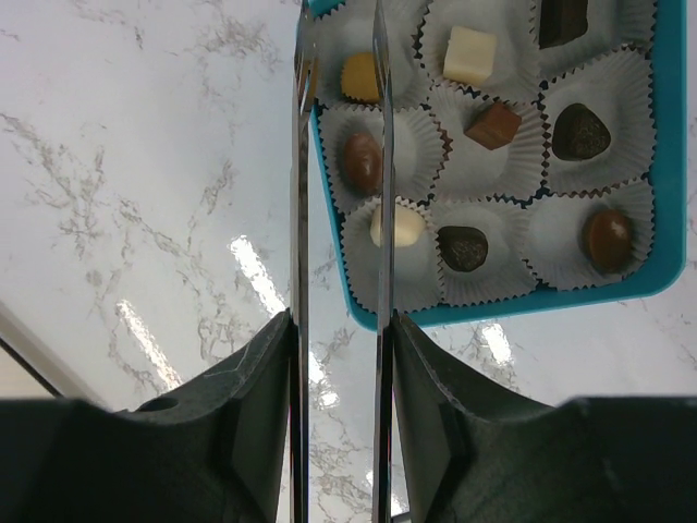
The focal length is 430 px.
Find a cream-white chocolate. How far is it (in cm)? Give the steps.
Pixel: (471, 53)
Edges: (446, 51), (494, 62)
Size in the image = √((494 - 446)² + (62 - 51)²) = 49 px
Physical size ≈ 2.7 cm
Depth = focal length · physical size / size in the image = 430 · 2.7 / 49 = 23.7 cm
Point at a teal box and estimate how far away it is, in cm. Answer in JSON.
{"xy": [664, 266], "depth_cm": 23.4}
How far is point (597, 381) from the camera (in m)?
0.303
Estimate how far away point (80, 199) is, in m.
0.305
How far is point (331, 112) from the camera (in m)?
0.251
